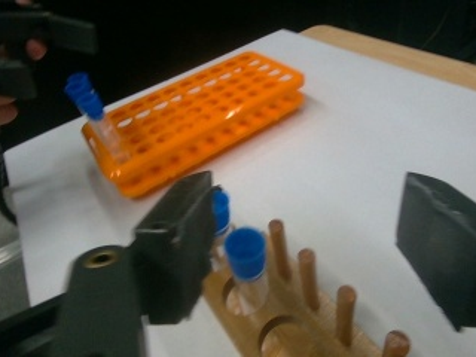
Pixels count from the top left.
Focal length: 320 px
**Is the blue cap at (246, 241) under 30 millimeters across?**
yes

**With the blue cap at (246, 241) as the reference, is the wooden stand at (302, 325) down or up on screen?**
down

